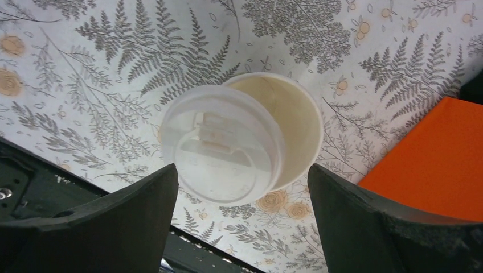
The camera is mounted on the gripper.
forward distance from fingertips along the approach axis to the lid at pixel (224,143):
7 millimeters
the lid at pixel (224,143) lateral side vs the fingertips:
Left
